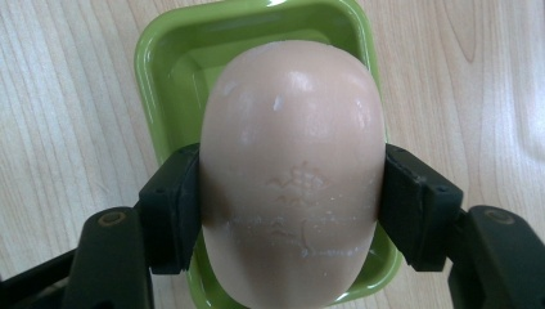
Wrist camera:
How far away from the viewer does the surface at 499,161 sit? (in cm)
About 15.8 centimetres
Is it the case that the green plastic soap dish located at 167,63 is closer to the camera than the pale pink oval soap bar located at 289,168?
No
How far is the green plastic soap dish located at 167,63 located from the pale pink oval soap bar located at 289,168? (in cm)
About 7.1 centimetres
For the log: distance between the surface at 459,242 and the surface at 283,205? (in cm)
About 4.5 centimetres
